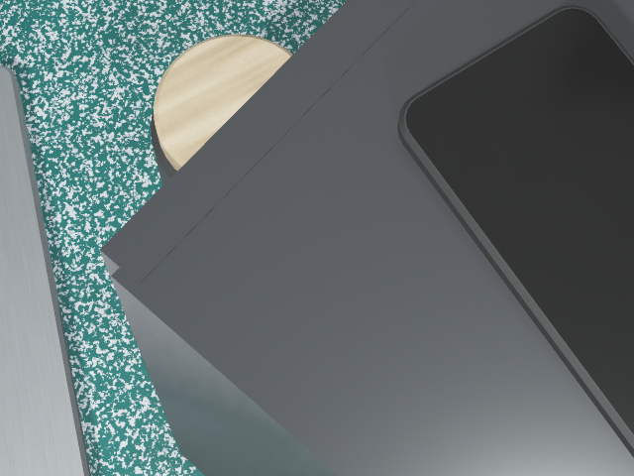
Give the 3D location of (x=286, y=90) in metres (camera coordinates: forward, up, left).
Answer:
(0.451, 0.044, 0.009)

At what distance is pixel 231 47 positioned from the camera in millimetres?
622

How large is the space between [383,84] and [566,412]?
112 millimetres

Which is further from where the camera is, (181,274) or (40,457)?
(40,457)

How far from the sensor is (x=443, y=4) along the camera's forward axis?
0.462 m

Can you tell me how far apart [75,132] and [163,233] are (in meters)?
0.300

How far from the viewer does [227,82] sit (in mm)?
616

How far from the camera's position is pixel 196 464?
0.656 m

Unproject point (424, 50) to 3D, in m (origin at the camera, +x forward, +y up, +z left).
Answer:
(0.456, 0.057, -0.033)

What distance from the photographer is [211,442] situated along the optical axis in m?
0.559

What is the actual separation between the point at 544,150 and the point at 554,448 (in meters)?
0.087

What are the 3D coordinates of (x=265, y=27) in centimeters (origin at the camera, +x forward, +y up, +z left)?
(74.2, 10.5, 2.5)

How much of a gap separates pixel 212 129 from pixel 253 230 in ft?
0.589

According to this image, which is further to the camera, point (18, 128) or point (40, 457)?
point (18, 128)

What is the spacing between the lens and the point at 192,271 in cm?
43.2

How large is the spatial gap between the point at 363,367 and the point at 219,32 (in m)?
0.353

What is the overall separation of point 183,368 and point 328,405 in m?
0.066

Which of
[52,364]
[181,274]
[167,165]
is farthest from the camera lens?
[52,364]

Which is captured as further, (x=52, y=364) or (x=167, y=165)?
(x=52, y=364)

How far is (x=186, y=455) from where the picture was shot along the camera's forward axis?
25.88 inches

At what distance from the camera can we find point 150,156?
0.718 meters

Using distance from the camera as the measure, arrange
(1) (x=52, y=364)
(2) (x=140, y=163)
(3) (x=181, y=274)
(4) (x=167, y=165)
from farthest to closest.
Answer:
(2) (x=140, y=163), (1) (x=52, y=364), (4) (x=167, y=165), (3) (x=181, y=274)

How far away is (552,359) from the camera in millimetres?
424
